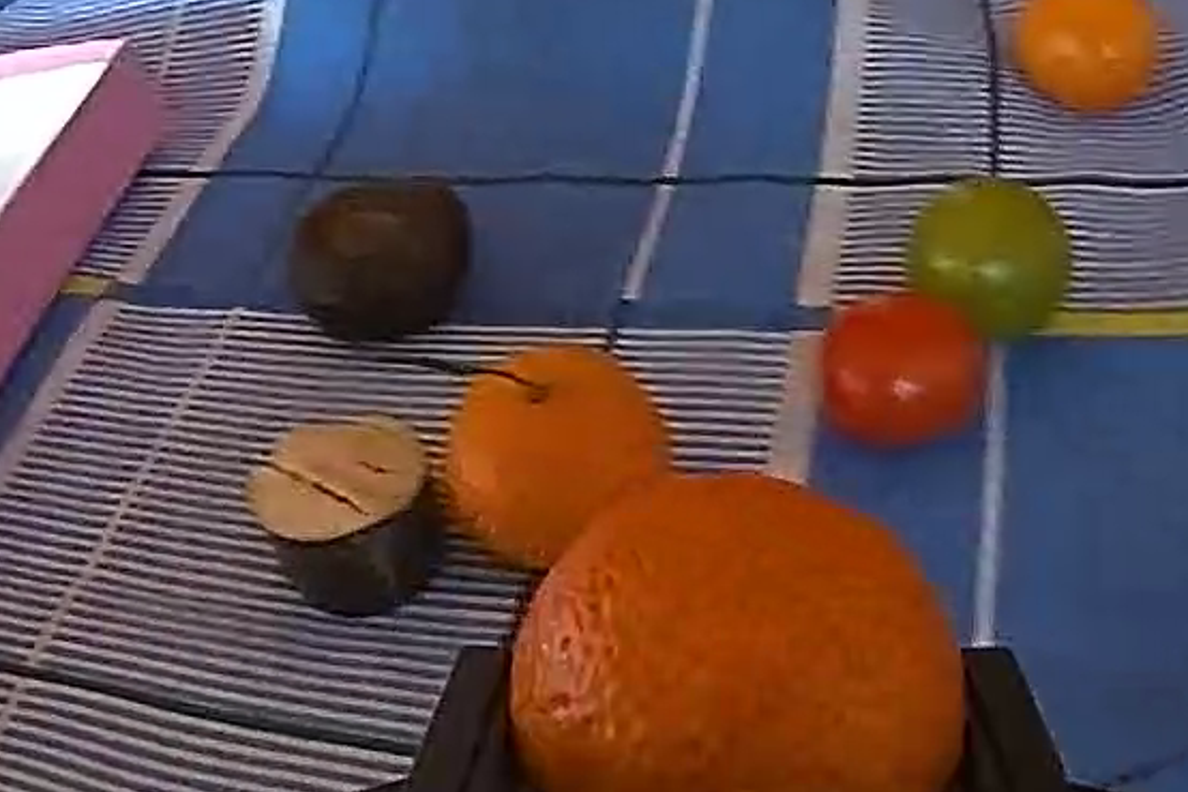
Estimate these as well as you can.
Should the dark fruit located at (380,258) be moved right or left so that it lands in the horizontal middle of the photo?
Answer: Right.
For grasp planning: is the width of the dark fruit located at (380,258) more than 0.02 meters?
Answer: Yes.
